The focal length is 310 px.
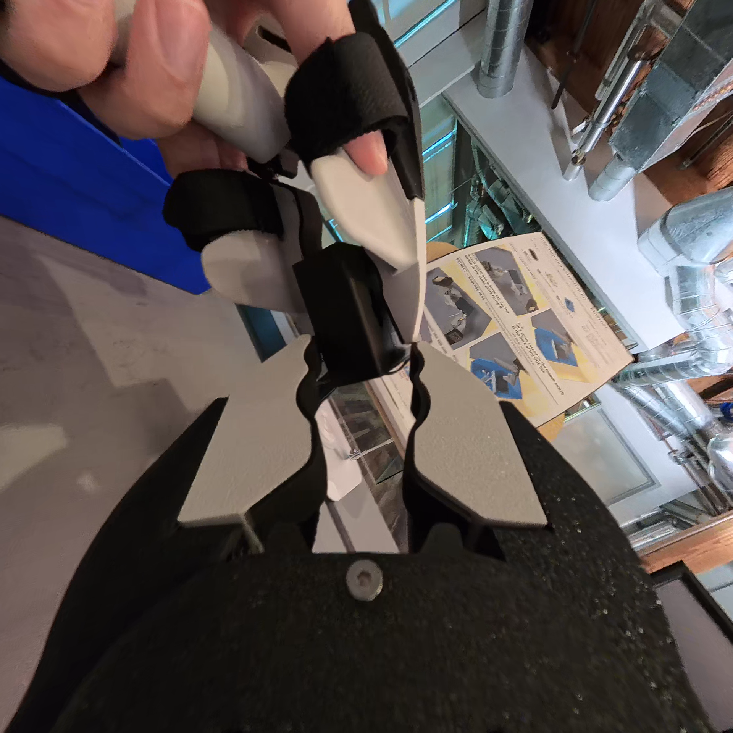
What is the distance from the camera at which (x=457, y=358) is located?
43.7 cm

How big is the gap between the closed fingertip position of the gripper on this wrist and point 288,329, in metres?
0.520

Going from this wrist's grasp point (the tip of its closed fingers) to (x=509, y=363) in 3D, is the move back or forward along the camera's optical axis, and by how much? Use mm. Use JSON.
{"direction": "forward", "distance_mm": 297}

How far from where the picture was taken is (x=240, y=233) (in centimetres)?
12.0

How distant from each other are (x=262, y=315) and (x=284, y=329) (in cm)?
7.2

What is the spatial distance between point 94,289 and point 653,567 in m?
3.323

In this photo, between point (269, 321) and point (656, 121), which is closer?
point (269, 321)

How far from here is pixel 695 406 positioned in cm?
269.0

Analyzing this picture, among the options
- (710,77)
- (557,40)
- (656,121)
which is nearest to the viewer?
(710,77)

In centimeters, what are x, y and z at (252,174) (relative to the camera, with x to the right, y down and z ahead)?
(-4.6, -7.7, 12.3)

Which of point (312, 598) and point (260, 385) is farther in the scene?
point (260, 385)

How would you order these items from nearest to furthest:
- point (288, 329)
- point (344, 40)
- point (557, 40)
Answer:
1. point (344, 40)
2. point (288, 329)
3. point (557, 40)

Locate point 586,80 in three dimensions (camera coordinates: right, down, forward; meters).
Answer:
(1.886, -2.453, 2.640)

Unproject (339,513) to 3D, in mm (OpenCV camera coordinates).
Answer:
(-37, 204, 427)

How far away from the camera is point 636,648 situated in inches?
1.79

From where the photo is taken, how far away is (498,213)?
4.013m

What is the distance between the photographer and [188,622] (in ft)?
0.143

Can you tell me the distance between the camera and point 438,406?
0.089 metres

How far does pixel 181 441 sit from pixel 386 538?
53.4cm

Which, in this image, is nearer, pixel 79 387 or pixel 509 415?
pixel 509 415

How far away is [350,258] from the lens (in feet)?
0.383

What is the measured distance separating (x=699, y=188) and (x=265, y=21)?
3670 mm

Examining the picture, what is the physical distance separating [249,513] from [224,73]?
11.9cm

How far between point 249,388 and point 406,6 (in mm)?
3892

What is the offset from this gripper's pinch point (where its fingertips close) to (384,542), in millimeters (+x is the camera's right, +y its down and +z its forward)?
(30, 301, 366)

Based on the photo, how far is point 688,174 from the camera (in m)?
2.405

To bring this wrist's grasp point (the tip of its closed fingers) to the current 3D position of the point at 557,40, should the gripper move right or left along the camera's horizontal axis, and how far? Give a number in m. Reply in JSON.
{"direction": "right", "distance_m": 1.692}
